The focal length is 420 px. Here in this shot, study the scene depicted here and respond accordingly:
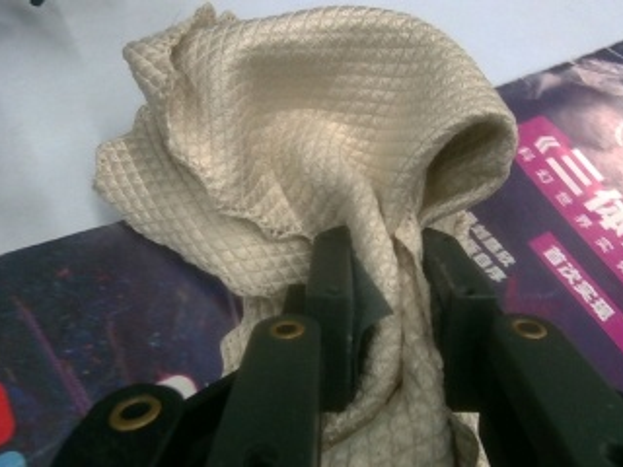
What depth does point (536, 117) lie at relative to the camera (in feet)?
0.489

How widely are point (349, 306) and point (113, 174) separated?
59 mm

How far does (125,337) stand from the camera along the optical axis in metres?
0.101

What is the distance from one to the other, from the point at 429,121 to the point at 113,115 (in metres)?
0.103

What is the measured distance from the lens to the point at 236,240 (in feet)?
0.299

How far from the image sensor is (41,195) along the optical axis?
12.3 centimetres

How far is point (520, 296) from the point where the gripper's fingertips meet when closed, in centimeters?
4.6

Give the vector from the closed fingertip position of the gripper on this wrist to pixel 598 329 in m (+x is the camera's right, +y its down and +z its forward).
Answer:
(0.067, 0.022, 0.007)

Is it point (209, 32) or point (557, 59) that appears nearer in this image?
point (209, 32)

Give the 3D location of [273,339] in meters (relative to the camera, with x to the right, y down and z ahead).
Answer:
(-0.006, 0.016, 0.065)

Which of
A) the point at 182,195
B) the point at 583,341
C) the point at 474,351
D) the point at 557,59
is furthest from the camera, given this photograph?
the point at 557,59

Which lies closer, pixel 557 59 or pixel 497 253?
pixel 497 253

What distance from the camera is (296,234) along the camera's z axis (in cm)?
9.2

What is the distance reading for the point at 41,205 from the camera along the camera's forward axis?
0.122 meters

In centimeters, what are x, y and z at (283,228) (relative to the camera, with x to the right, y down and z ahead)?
(-0.6, -0.1, 9.2)

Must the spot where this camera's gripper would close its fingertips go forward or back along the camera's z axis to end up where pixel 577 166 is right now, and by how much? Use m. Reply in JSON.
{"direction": "forward", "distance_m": 0.031}

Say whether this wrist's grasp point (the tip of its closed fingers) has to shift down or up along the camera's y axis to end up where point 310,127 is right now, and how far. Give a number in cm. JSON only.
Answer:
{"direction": "up", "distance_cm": 3.0}

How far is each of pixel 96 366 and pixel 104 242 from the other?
30 mm

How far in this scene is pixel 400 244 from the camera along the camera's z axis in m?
0.086

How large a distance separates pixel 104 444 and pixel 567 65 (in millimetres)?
196

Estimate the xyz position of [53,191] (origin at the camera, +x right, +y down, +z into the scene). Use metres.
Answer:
(-0.072, -0.012, 0.124)

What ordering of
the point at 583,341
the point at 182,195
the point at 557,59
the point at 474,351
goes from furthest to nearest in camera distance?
the point at 557,59 → the point at 583,341 → the point at 182,195 → the point at 474,351

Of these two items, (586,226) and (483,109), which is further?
(586,226)

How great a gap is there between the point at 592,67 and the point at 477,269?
14.6 centimetres

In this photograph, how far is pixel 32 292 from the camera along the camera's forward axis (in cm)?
10.1

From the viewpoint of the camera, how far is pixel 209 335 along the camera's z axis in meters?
0.104

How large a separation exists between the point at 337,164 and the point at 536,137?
96 mm
